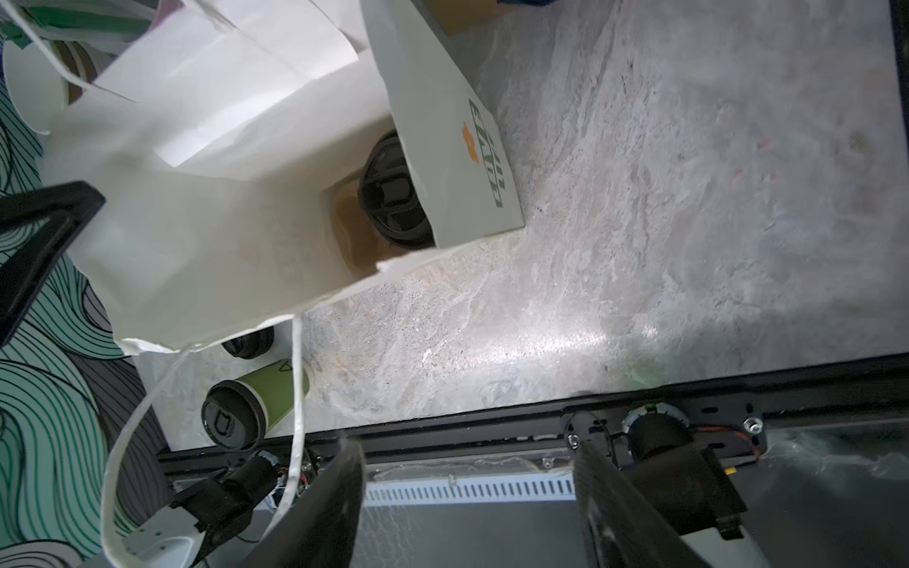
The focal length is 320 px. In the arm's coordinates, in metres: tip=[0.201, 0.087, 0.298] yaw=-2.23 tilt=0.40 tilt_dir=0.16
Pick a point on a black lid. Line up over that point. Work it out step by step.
Black lid: at (231, 412)
Where the gripper would land: (538, 275)
Error right in the image: about -0.341 m
Error up in the image: about -0.151 m
Image right, in the arm's axes = (cos(yaw), sin(yaw)) = (cos(-2.23), sin(-2.23)) = (-0.612, -0.790)
Image up, in the arm's axes = (-sin(yaw), cos(yaw)) = (0.790, -0.612)
Move = error right * image right + error up * image up = -0.341 * (-0.612, -0.790) + (-0.151) * (0.790, -0.612) = (0.089, 0.362) m
Goal = tip + move = (0.201, 0.087) + (0.089, 0.362) = (0.290, 0.449) m
Distance to move = sqrt(0.089^2 + 0.362^2) = 0.373 m
Lined up to begin with (within 0.02 m)? 0.373 >= 0.02, so no
